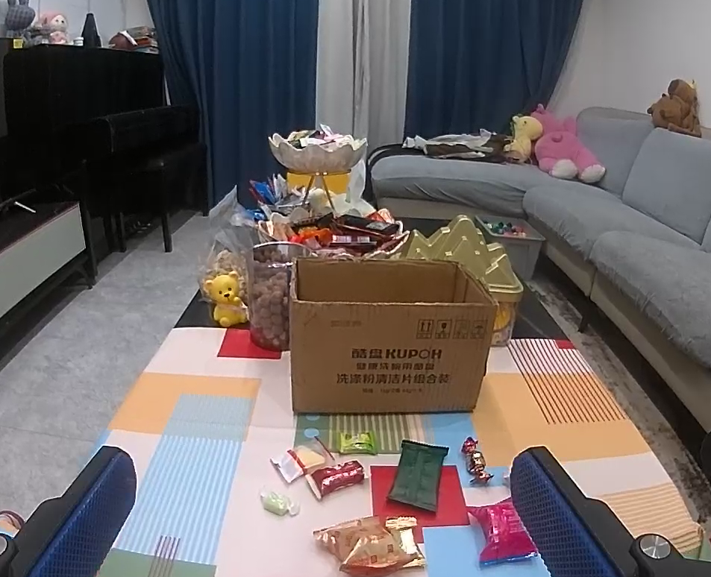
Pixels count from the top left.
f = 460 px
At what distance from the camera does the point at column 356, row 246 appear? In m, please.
0.799 m
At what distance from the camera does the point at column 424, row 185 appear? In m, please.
2.168 m
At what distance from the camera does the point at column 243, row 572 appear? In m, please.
0.337 m
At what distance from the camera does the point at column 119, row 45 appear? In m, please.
2.229 m
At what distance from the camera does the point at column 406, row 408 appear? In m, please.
0.551 m
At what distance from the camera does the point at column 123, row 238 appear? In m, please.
2.247 m
